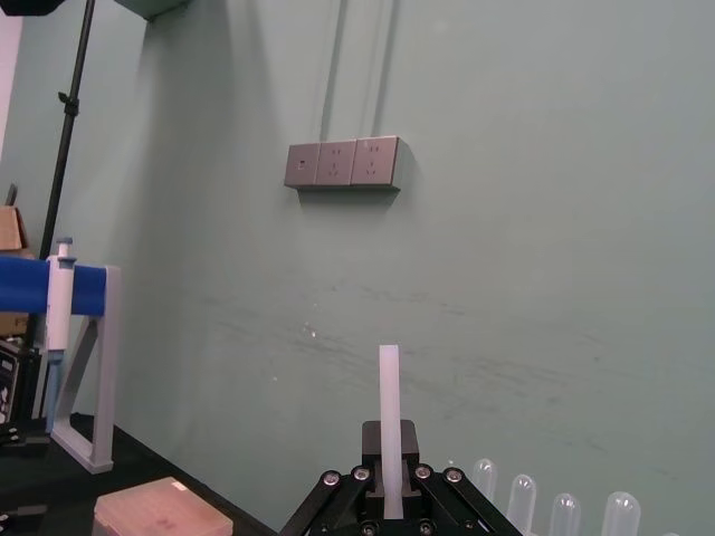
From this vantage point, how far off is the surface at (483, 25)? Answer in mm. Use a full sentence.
The surface at (483, 25) is at a depth of 735 millimetres.
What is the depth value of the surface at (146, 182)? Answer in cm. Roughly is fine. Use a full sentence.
The surface at (146, 182) has a depth from the camera of 132 centimetres.
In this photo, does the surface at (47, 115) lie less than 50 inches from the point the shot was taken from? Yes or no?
No
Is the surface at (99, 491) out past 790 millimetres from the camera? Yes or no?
No
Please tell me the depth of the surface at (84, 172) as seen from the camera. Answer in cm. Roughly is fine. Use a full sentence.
The estimated depth of the surface at (84, 172) from the camera is 159 centimetres.
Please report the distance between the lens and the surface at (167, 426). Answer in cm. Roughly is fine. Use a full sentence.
From where the picture was taken, the surface at (167, 426) is about 113 centimetres away.
